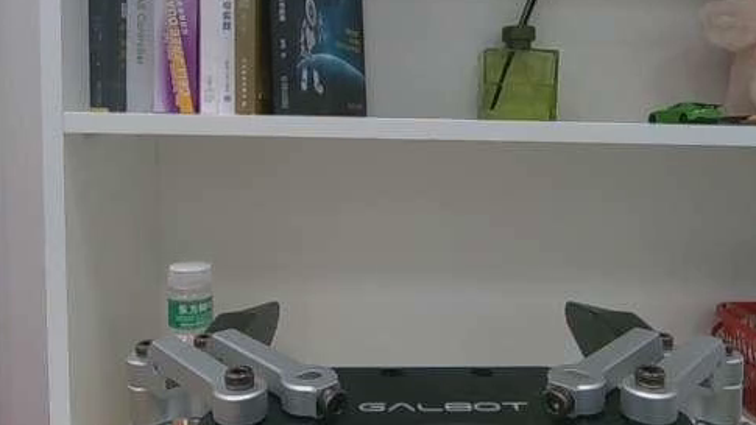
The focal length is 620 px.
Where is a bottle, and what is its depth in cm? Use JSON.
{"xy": [190, 277], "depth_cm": 56.3}
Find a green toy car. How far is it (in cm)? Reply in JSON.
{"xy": [681, 111], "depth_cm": 59.4}
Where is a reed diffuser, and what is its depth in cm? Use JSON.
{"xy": [519, 75], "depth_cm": 73.4}
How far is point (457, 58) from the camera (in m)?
0.763
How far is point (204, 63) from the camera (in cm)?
58.4
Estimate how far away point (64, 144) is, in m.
0.525
